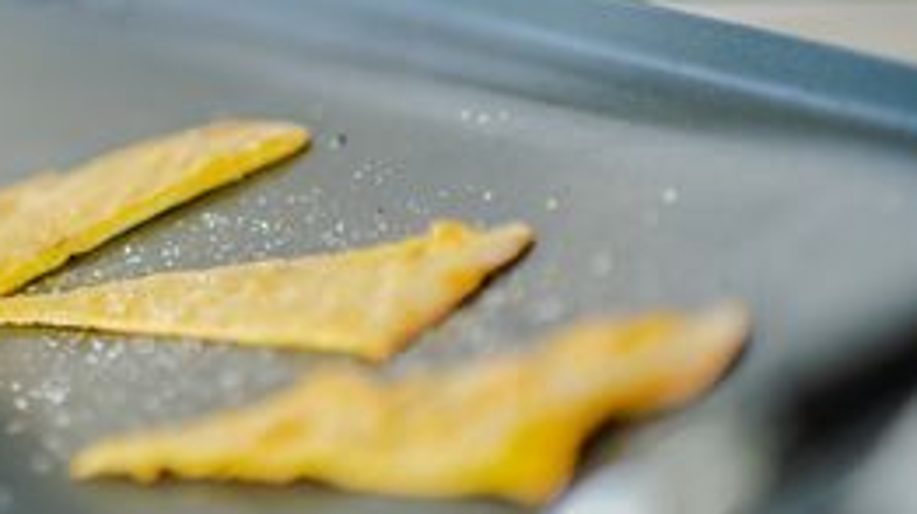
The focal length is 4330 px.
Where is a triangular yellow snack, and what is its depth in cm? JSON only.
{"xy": [446, 417], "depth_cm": 87.2}
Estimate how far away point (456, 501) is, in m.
0.844
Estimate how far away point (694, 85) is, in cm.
100.3
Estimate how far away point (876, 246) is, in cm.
90.2
